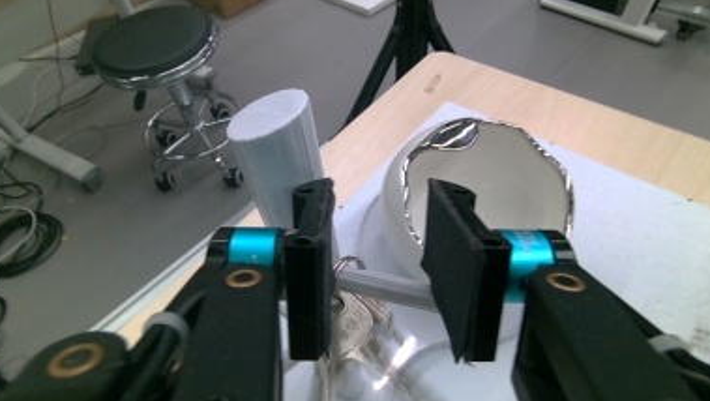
1. Okay, the surface at (x=105, y=25) versus the grey side peg located at (x=381, y=287): which one's closer to the camera? Return JSON.
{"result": "grey side peg located at (x=381, y=287)"}
2. Compare the depth of the surface at (x=45, y=336) and the surface at (x=313, y=70). Which is farther? Return JSON.
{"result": "surface at (x=313, y=70)"}
3. How far back from the lens is the surface at (x=332, y=12) (inches)? Return JSON.
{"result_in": 75.6}
